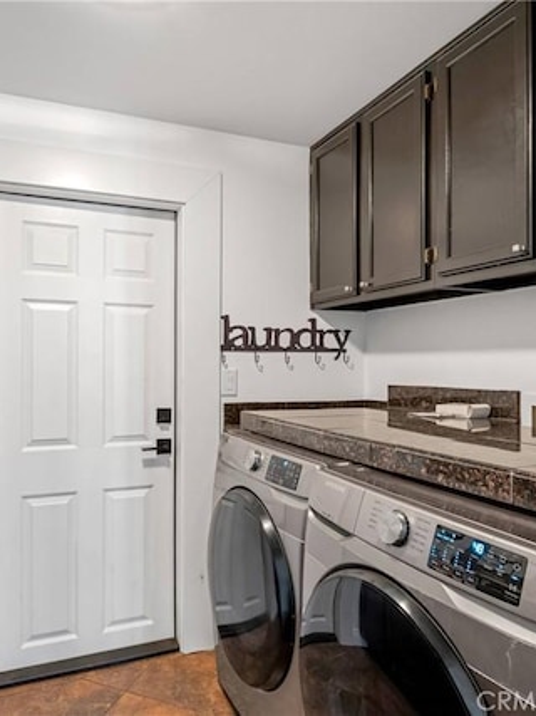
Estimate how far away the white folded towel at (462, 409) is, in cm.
187.9
